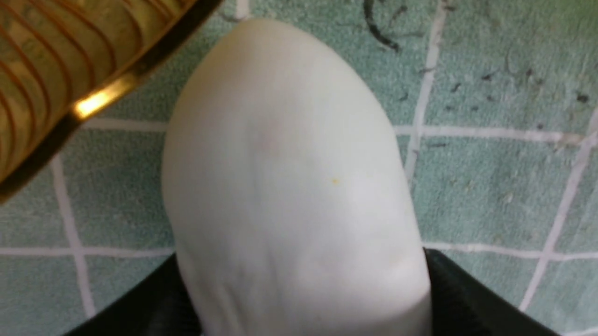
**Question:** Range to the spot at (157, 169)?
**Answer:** ~11.2 cm

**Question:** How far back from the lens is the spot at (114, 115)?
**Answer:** ~10.4 cm

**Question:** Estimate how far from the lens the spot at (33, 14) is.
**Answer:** ~8.5 cm

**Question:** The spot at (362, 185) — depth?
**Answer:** ~7.7 cm

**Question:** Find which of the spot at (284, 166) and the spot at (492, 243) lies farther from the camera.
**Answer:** the spot at (492, 243)

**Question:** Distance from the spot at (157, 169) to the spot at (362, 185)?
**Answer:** ~6.1 cm

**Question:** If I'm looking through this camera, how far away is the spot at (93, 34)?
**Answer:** ~7.8 cm

